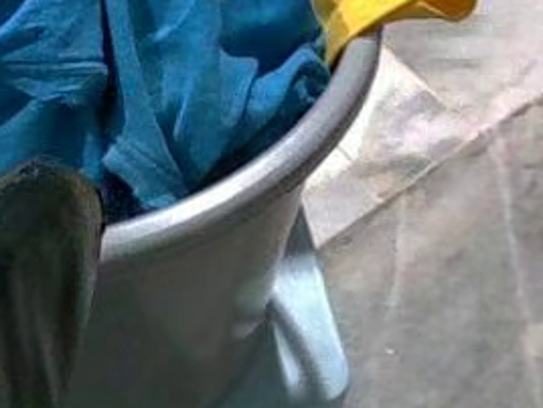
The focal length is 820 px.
How far are the surface at column 134, row 161 and the surface at column 394, row 301 from each other in centimeters?
Roughly 69.6 cm.
how far is it the surface at column 533, row 287 to the surface at column 515, row 49
(Unit: centimeters)
Roughly 42.4 cm.
How far does the camera sit from the surface at column 515, row 49 in centimeters?
Roughly 124.6 cm.
what depth is the surface at column 428, row 204 at
(Unit: centimeters)
Roughly 106.5 cm.
